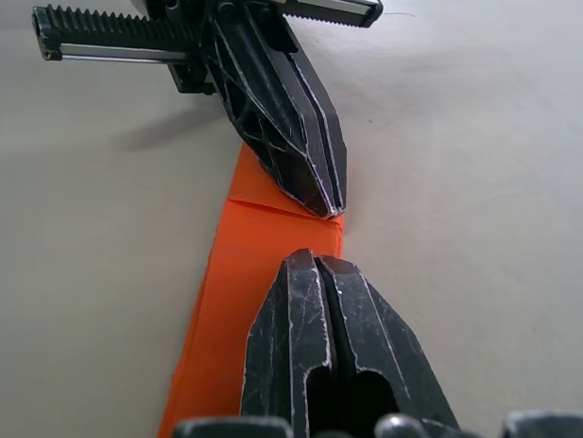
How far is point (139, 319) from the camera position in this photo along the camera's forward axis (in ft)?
0.337

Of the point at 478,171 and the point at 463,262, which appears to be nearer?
the point at 463,262

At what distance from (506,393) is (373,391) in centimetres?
5.8

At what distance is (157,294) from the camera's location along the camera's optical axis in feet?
0.352

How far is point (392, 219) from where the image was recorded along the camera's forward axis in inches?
4.96

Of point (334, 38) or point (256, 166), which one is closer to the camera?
point (256, 166)

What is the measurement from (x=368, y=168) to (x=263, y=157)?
44mm

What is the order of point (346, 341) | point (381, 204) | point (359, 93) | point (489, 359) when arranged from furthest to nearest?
point (359, 93)
point (381, 204)
point (489, 359)
point (346, 341)

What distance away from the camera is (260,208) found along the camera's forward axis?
12.1 cm

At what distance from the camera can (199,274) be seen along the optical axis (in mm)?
112

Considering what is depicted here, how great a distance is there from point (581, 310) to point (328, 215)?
80 millimetres

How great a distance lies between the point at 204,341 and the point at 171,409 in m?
0.017

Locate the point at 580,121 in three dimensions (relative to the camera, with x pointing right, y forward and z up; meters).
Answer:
(0.129, 0.163, 0.044)

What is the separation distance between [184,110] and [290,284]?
11.3 cm

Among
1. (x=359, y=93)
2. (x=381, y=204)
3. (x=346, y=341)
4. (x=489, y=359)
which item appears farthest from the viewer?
(x=359, y=93)

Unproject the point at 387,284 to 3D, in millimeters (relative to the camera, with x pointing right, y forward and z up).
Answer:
(29, 112, -20)

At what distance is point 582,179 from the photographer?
142mm

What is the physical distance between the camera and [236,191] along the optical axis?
12.6 centimetres

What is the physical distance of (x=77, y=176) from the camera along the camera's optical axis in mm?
135

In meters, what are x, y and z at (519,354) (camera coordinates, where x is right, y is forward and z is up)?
(0.062, 0.100, -0.037)

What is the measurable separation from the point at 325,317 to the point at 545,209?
109 mm

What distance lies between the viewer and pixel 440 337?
0.334ft

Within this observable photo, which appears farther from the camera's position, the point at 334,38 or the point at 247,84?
the point at 334,38
